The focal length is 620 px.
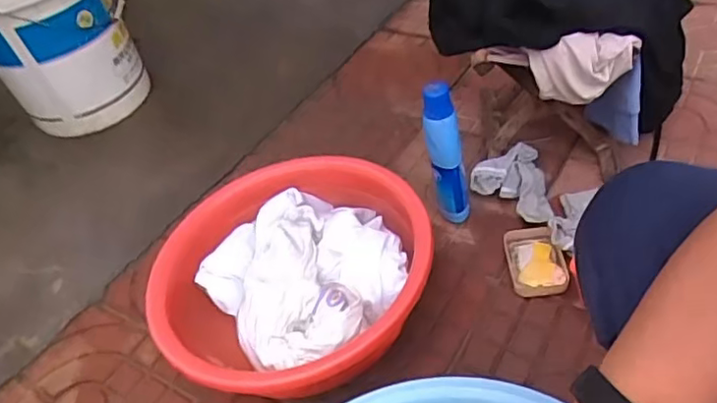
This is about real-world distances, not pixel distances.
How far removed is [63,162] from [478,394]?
3.356ft

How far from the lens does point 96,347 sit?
98.5 cm

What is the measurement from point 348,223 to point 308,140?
36.1 centimetres

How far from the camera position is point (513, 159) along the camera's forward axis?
1.01 meters

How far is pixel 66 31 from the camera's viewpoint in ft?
4.00

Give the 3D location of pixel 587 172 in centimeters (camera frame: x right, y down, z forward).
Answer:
(38.9, -4.9, 101.6)

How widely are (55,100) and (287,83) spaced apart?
577 millimetres

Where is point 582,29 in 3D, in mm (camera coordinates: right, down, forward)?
(321, -245, 848)

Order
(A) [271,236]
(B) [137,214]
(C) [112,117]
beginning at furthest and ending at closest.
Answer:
(C) [112,117] → (B) [137,214] → (A) [271,236]

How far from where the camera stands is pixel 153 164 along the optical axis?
4.185 feet

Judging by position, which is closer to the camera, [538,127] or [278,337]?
[278,337]

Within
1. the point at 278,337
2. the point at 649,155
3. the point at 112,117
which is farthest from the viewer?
the point at 112,117

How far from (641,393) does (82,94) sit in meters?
1.26

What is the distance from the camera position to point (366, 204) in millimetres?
969

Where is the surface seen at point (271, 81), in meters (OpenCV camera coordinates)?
(-0.229, -0.324, 1.669)

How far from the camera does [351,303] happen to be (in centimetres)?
81.6

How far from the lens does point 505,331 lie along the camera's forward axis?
33.07 inches

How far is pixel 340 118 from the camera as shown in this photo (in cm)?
125.7

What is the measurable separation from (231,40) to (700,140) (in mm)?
1117

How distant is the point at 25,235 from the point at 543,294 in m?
0.94

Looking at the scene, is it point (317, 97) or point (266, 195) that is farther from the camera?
point (317, 97)

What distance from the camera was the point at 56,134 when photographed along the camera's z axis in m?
1.39

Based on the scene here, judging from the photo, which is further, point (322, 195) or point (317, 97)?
point (317, 97)
